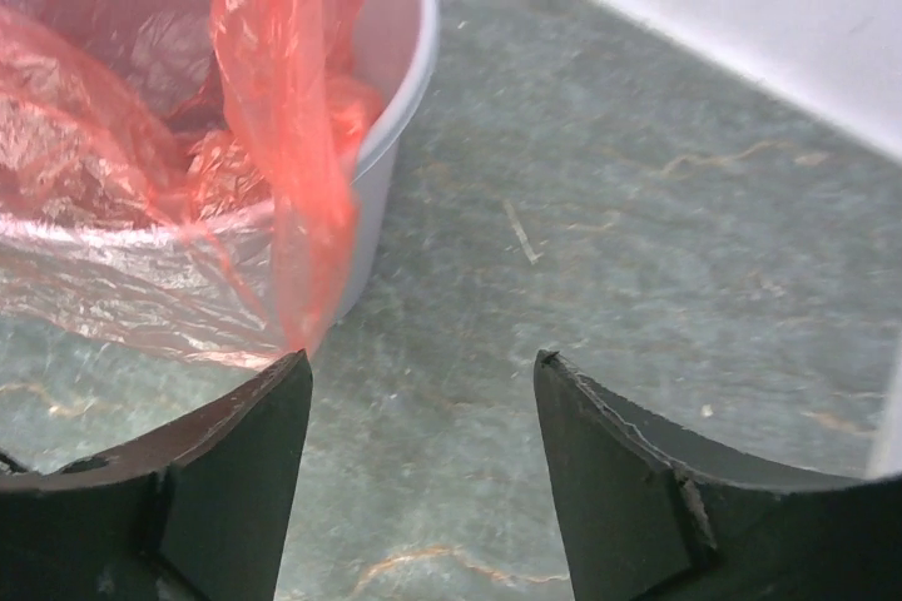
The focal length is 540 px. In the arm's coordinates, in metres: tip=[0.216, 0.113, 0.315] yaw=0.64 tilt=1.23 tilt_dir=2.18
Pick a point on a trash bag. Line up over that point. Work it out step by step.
Trash bag: at (209, 251)
Spot straight below the gripper: (388, 449)
Gap right in the image ≈ -0.074 m
Gap up in the image ≈ 0.049 m
Image right, in the arm's axes = (cos(yaw), sin(yaw)) = (cos(0.64), sin(0.64)) = (0.802, 0.597)
Image up, in the arm's axes = (-sin(yaw), cos(yaw)) = (-0.597, 0.802)
Move = gap right · image right + gap up · image up = -0.074 · (0.802, 0.597) + 0.049 · (-0.597, 0.802) = (-0.089, -0.005) m
Goal = tip + move = (0.216, 0.113) + (-0.089, -0.005) = (0.127, 0.108) m
Distance to move = √((-0.089)² + (-0.005)²) = 0.089 m
Lined up already (within 0.02 m)? 0.089 ≥ 0.02, so no
